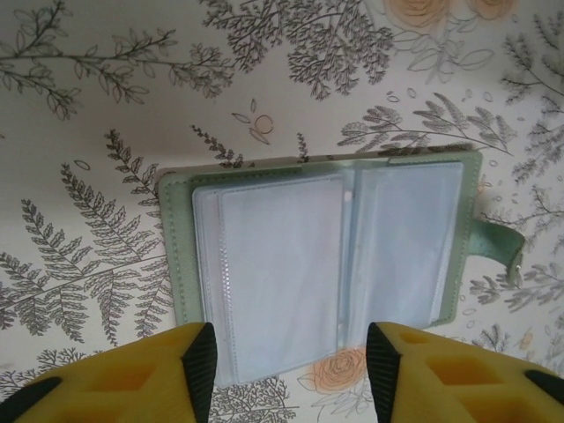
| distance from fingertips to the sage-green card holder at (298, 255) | 0.069 meters |
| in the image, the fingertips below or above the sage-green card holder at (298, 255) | below |
